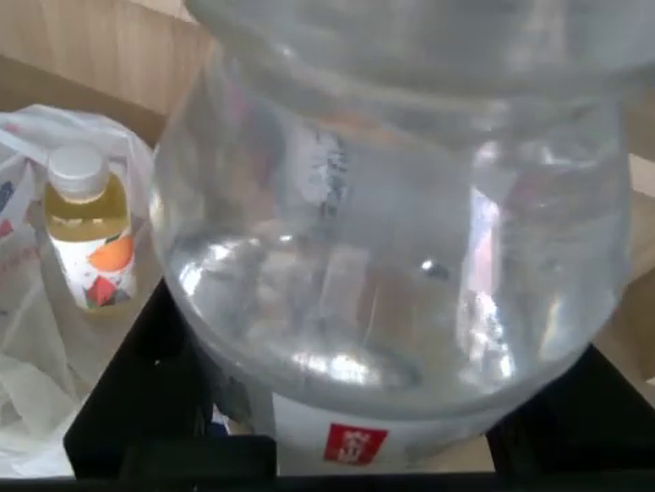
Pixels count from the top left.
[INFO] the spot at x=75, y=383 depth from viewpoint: 373 millimeters
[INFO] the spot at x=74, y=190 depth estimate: 298 millimeters
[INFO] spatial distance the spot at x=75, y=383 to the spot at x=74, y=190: 181 millimeters
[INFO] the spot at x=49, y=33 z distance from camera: 538 millimeters
